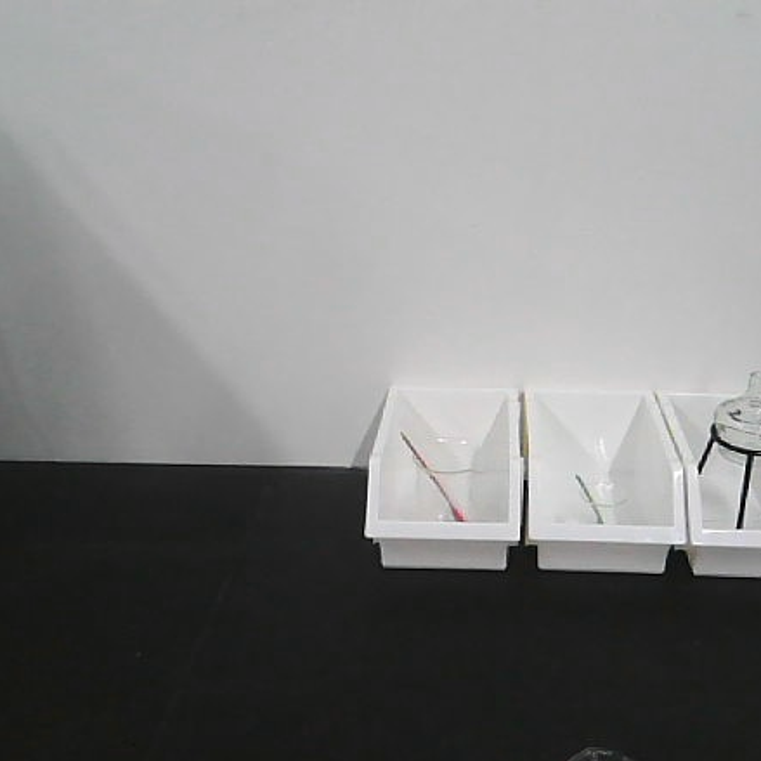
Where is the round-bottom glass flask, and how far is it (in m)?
(751, 425), 0.902 m
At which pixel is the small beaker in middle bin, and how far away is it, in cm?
(597, 498), 98.7 cm
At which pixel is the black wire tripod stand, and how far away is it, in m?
(713, 439), 1.015 m
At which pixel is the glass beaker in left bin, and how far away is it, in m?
(446, 463), 1.046 m
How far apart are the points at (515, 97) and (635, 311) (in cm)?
27.0
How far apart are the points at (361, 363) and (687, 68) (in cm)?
48.2
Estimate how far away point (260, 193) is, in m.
0.942
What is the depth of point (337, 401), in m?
1.040
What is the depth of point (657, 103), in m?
0.893
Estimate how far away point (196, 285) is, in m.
0.988
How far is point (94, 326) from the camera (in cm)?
101.9
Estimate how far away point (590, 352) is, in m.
1.001
